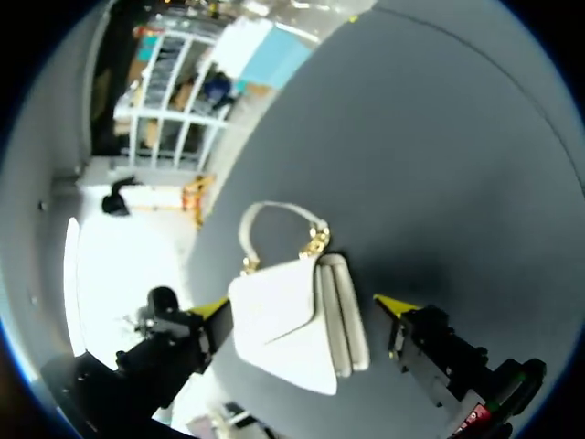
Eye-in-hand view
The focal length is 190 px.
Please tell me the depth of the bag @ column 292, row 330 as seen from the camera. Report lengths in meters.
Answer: 0.160 m
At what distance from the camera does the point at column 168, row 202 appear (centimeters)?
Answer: 272.9 cm
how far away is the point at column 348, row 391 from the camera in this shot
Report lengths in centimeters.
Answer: 17.2 cm
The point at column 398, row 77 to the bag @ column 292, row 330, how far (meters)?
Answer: 0.268 m
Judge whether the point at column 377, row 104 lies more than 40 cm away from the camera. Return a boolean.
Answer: false
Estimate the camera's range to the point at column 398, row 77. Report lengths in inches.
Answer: 5.3 in
